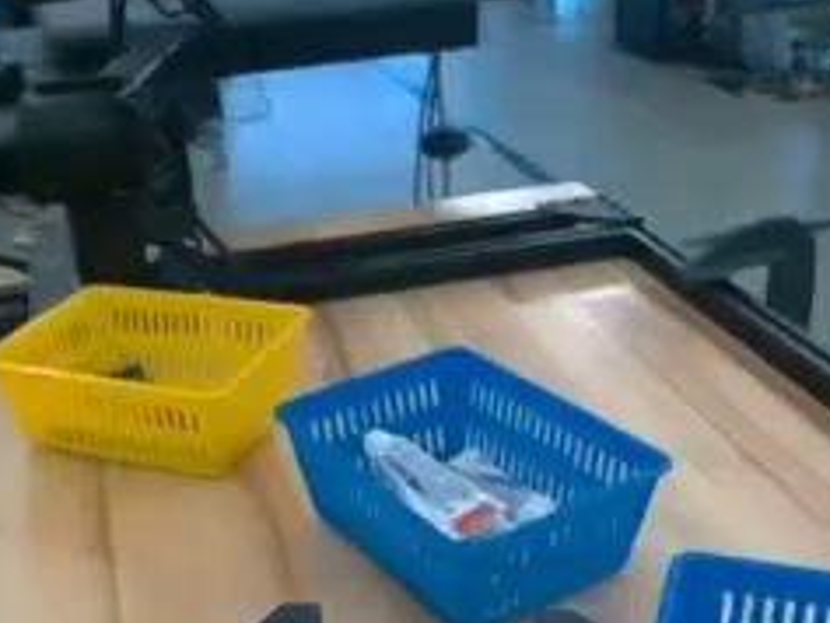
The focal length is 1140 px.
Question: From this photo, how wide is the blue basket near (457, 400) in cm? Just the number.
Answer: 16.6

